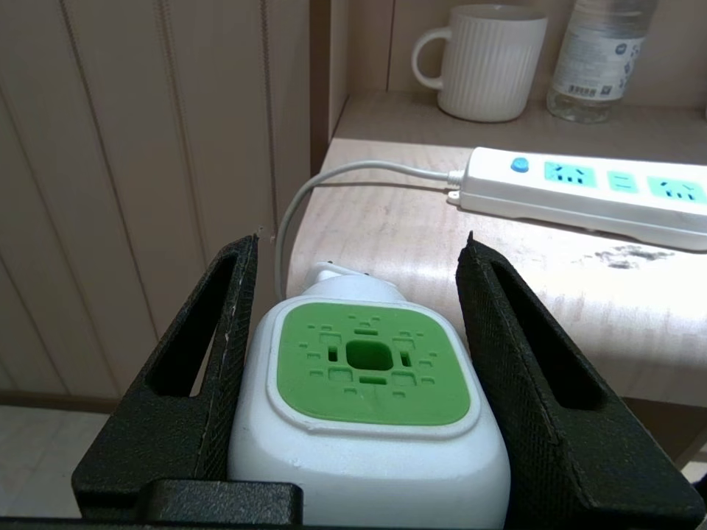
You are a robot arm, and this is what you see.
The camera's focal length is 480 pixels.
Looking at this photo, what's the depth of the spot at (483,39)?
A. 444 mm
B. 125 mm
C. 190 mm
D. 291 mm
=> A
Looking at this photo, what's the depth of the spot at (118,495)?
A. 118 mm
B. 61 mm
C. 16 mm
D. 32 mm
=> B
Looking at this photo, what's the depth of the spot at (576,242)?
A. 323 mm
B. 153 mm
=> A
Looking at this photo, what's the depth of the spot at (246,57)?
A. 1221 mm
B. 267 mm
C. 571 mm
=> C
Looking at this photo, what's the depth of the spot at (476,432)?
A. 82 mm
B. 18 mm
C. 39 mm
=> A
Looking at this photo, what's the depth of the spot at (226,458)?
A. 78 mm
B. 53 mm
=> A
